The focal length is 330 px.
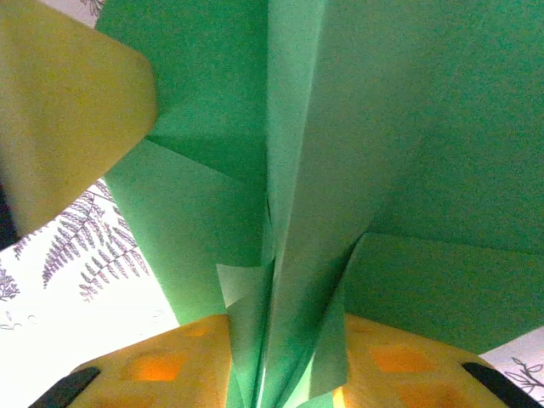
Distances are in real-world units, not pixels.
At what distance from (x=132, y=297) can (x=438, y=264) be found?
0.365 feet

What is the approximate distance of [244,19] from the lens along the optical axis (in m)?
0.067

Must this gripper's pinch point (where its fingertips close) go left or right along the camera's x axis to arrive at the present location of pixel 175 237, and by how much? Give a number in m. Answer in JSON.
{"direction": "left", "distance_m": 0.030}

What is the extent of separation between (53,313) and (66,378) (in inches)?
4.24

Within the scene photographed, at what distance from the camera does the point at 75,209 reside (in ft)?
0.423

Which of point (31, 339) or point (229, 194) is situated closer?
point (229, 194)

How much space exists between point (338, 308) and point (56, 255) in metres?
0.121

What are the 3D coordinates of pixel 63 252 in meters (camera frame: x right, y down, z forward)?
(-0.088, 0.020, 0.137)

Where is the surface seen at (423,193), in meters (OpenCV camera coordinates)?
(0.032, -0.002, 0.072)

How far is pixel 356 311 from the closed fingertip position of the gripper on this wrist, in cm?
2.3

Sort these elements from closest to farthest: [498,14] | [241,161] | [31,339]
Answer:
1. [498,14]
2. [241,161]
3. [31,339]

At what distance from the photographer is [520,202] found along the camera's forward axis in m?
0.068

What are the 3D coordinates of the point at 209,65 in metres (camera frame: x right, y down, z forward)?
(-0.014, -0.030, 0.071)

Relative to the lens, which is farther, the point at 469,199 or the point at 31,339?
the point at 31,339

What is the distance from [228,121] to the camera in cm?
7.7

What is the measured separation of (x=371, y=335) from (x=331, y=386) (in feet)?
0.051

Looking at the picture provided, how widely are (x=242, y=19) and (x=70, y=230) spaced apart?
111 millimetres

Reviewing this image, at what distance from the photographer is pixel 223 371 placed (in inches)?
3.25

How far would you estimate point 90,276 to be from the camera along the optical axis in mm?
135

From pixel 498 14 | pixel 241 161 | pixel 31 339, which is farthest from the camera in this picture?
pixel 31 339

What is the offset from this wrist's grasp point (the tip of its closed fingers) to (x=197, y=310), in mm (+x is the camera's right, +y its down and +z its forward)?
(-26, -1, 14)

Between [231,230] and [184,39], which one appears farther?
[231,230]

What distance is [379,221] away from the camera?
0.077 meters

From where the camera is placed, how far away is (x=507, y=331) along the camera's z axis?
0.075 m

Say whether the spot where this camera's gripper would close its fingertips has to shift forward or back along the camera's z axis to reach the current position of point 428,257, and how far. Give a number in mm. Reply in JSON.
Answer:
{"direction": "back", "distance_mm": 18}

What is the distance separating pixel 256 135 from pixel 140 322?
9.7 centimetres

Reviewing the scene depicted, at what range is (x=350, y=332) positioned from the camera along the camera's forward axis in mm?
77
